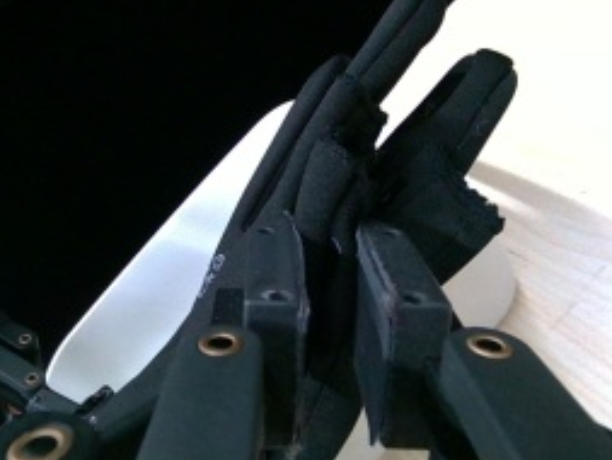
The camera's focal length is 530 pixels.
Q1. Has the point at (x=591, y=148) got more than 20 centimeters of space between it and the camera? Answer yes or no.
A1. Yes.

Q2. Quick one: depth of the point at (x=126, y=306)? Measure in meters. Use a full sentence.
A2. In camera coordinates, the point at (x=126, y=306) has a depth of 0.379 meters.

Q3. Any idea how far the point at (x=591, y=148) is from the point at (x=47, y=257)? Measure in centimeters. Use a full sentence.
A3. The segment joining the point at (x=591, y=148) and the point at (x=47, y=257) has a length of 94.5 centimeters.

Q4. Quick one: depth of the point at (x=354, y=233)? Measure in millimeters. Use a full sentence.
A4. The z-distance from the camera to the point at (x=354, y=233) is 98 millimeters.

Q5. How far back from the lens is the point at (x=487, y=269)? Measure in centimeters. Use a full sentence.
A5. The point at (x=487, y=269) is at a depth of 26.8 centimeters.

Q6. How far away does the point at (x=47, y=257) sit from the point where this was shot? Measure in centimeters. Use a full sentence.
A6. The distance between the lens and the point at (x=47, y=257) is 98.4 centimeters.

